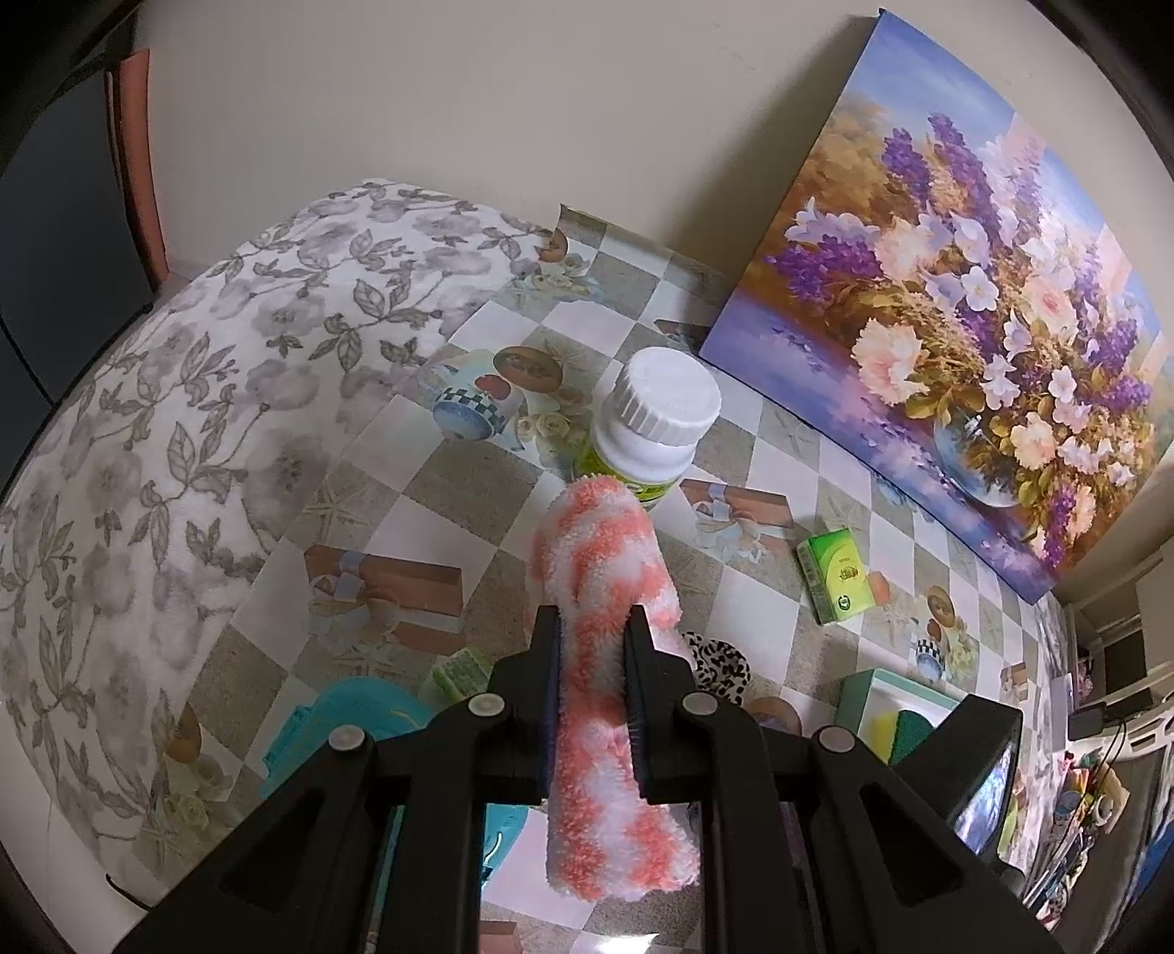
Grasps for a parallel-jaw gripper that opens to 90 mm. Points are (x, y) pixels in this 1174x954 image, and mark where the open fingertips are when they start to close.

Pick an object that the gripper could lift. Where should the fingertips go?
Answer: [[807, 535], [841, 630]]

